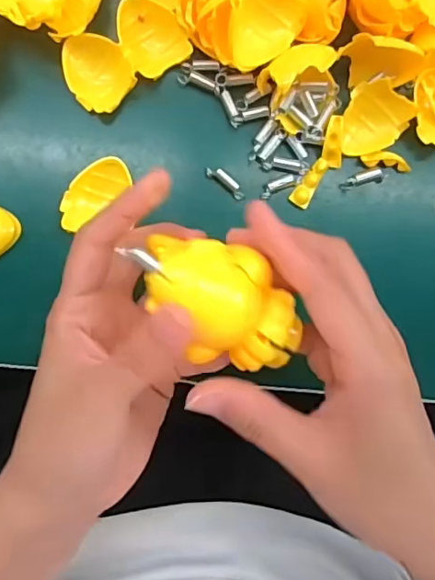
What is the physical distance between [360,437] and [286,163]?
15.4 cm

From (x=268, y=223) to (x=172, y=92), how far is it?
0.440 feet

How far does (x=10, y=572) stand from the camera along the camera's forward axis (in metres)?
0.247

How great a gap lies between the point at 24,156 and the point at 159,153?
0.248ft

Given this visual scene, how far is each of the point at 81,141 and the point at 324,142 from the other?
138 millimetres

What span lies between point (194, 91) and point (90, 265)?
13.0cm

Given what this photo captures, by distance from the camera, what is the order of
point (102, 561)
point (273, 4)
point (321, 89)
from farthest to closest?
point (102, 561)
point (321, 89)
point (273, 4)

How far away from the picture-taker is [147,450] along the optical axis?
0.842 feet

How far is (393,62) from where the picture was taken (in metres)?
0.286

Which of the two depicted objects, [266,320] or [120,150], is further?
[120,150]

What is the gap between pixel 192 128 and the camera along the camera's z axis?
29.2 centimetres

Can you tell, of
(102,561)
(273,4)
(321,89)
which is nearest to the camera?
(273,4)

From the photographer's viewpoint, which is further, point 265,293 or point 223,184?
point 223,184

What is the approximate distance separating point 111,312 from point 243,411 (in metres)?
0.074

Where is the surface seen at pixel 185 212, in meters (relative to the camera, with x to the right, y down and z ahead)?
(-0.019, -0.045, 0.298)

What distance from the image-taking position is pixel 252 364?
0.727ft

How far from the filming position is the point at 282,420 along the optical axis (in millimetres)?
210

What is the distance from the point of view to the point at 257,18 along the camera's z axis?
25.8 centimetres

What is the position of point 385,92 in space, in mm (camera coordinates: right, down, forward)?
(95, -112, 285)

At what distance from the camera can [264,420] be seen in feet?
0.687

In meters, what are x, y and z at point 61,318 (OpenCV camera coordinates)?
(-0.067, 0.011, 0.228)

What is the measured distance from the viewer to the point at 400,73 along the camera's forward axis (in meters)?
0.288

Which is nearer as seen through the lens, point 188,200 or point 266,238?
point 266,238
